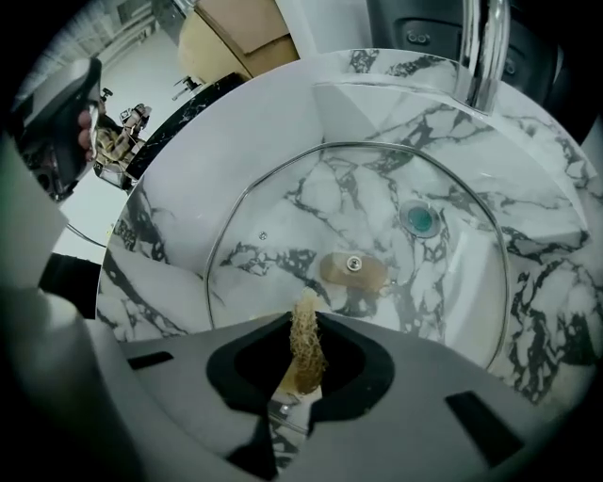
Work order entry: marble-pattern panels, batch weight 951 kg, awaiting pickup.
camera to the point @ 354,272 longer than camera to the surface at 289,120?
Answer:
no
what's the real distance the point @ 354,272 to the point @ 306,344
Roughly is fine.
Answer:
3 inches
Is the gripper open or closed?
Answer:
The gripper looks closed on a rough tan object.
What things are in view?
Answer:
A round marble-patterned surface with a glass lid, a rough tan object at the gripper, a shiny metal post and some cardboard are in view.
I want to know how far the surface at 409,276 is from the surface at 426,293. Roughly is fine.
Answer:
1 inch
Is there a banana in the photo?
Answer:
No, there is no banana in the photo.
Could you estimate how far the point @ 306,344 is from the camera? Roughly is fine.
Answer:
3 inches
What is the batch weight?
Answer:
951 kg
